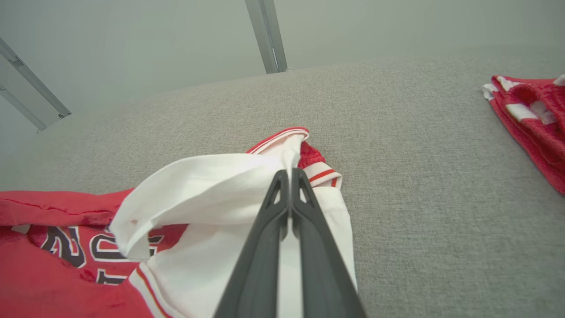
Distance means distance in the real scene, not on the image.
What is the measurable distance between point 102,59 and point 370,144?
0.99m

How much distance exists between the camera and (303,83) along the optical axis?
321mm

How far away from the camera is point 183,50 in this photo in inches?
27.73

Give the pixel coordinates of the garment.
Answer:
[246,185]

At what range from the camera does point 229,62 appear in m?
0.71

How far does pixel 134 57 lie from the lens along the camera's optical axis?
29.36 inches

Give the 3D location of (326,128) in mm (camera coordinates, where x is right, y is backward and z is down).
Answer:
(47, -230, -30)

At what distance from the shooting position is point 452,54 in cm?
30.4

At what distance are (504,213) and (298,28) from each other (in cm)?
64.7

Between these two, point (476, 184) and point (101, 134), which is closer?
point (476, 184)

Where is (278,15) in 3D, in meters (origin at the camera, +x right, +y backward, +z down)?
(-0.012, -0.609, -0.401)

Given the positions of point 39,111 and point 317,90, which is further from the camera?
point 39,111

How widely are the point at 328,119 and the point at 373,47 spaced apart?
1.724ft

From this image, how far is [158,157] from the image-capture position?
0.855ft

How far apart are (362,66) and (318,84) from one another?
0.08m

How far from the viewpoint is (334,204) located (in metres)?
0.16

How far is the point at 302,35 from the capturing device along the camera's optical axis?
638 millimetres

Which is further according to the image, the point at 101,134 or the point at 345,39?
the point at 345,39
